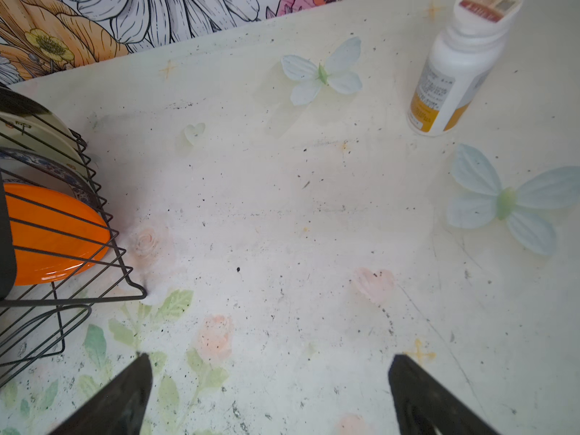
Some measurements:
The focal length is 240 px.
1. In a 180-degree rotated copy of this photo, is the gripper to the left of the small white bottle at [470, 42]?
No
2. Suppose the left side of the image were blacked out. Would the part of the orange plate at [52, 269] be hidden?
Yes
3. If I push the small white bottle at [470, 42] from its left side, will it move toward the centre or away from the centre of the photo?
Away from the centre
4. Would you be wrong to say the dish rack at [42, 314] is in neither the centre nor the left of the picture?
Yes
